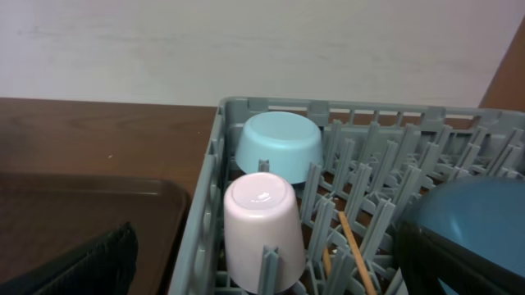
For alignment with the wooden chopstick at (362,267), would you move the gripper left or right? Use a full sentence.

Measured against the claw, the wooden chopstick at (362,267) lies right.

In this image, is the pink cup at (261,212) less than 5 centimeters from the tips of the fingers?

No.

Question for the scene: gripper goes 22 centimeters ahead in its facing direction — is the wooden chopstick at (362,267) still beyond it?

No.

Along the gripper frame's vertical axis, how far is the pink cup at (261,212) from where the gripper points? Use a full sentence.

The up/down move of the end effector in its own frame that lines it up with the pink cup at (261,212) is 5.3 centimeters down.

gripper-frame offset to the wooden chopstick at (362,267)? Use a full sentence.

Measured from the fingertips in the gripper frame, the wooden chopstick at (362,267) lies 9.6 centimeters right, 13.7 centimeters down and 10.9 centimeters forward.

